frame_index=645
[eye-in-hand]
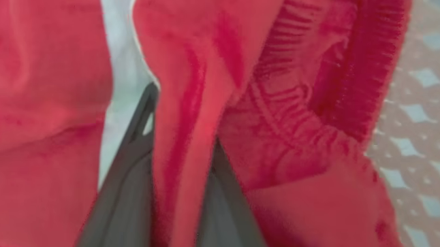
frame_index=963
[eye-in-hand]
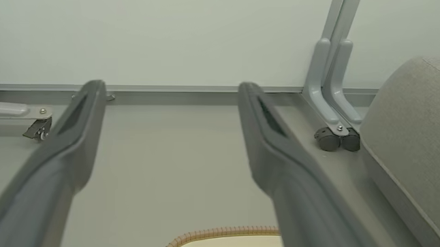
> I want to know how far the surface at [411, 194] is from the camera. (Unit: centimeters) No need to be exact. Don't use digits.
Sixty-seven centimetres.
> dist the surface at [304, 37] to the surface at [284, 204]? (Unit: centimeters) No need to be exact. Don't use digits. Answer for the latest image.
Ninety-two centimetres.
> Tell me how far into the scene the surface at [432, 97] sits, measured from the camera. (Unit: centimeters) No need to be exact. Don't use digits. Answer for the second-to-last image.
Twelve centimetres.
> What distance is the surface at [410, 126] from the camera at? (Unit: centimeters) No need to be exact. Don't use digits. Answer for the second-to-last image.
Thirteen centimetres.
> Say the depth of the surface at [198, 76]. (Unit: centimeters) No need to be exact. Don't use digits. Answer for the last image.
Ninety-three centimetres.
